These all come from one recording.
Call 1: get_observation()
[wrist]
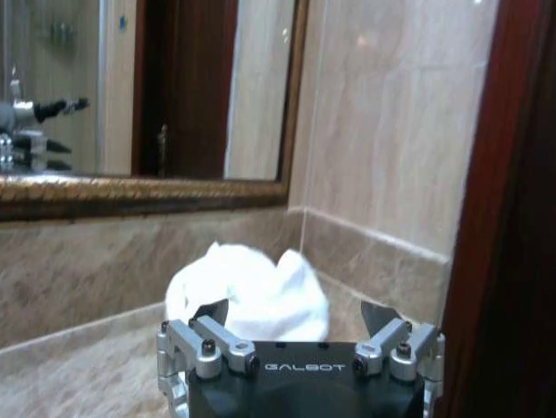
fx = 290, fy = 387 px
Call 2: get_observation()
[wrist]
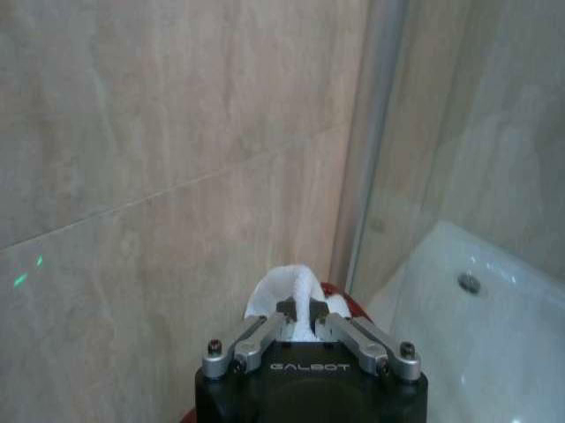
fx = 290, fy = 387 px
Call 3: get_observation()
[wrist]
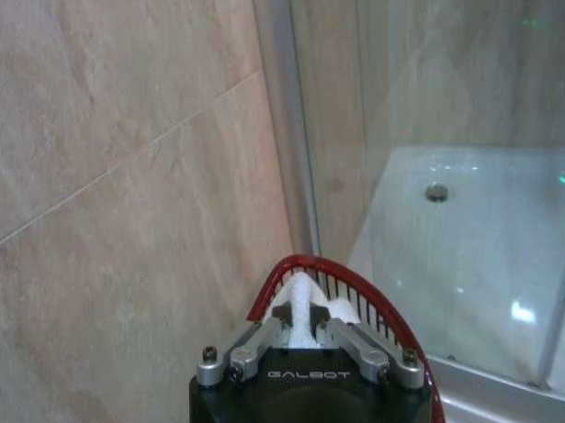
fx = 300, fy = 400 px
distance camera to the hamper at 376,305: 34.9 centimetres
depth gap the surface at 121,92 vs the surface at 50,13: 4.5 centimetres
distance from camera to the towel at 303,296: 19.1 centimetres
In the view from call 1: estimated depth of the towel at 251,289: 47.8 centimetres
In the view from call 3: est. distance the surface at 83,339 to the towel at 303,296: 19.0 centimetres
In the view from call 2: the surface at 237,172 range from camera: 33.0 centimetres
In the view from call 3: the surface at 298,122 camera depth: 44.2 centimetres
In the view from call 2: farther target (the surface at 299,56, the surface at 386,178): The surface at 386,178
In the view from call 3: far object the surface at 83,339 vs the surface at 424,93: The surface at 424,93
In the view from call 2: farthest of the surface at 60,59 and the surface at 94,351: The surface at 94,351
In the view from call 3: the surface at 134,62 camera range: 26.4 centimetres
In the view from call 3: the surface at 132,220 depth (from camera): 27.3 centimetres
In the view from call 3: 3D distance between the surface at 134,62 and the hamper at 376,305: 31.2 centimetres
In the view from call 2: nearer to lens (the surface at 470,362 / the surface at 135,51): The surface at 135,51
